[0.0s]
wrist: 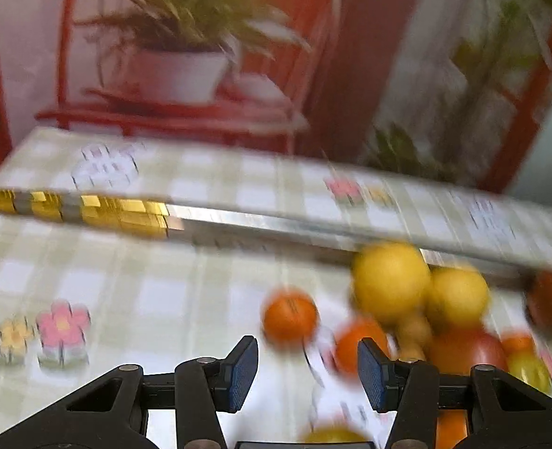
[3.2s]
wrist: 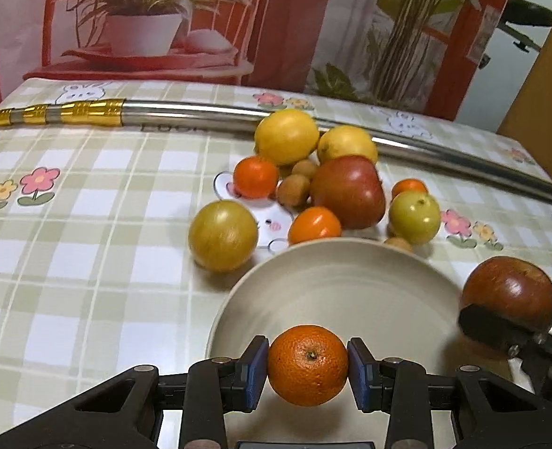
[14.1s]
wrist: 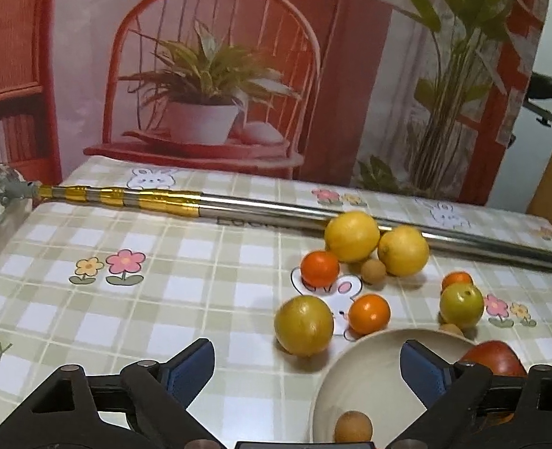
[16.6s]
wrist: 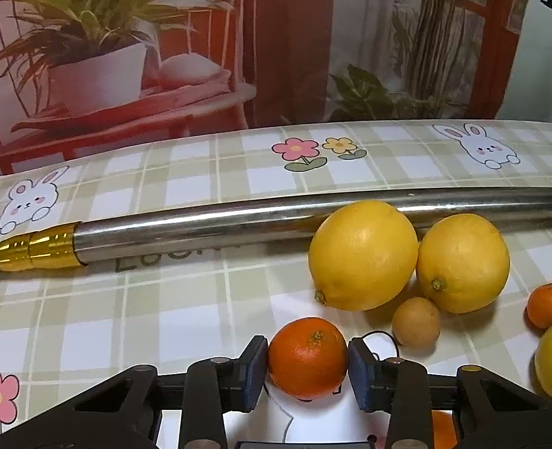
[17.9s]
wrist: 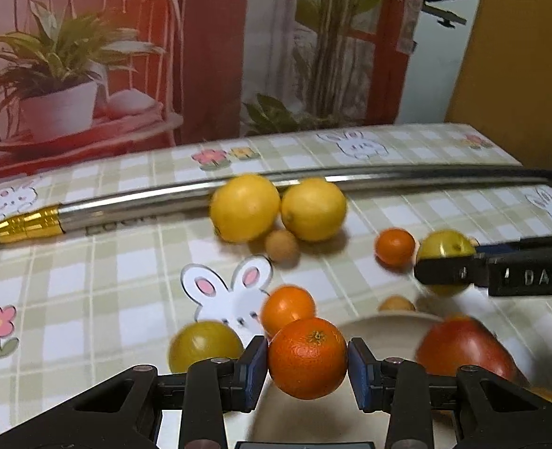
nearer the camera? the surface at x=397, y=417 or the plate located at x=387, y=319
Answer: surface at x=397, y=417
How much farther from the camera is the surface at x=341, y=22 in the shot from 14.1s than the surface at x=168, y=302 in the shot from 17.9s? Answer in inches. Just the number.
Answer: 12.8
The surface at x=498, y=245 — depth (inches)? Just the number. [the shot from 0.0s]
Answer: 14.3
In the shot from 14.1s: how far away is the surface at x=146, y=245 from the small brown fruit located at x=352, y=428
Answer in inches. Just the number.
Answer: 10.9
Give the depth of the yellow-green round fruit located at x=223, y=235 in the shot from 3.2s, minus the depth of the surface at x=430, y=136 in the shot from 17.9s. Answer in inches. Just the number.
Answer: -12.8
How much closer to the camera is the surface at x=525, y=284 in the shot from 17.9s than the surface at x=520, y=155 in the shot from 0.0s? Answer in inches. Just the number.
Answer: 19.2
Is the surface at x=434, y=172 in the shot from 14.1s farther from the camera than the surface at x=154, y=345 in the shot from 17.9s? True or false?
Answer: true
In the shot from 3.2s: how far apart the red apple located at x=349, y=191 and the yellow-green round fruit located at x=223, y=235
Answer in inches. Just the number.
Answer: 4.0
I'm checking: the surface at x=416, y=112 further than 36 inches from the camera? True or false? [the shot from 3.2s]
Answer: false
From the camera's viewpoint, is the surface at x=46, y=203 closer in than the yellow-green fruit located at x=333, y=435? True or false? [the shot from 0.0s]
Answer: false
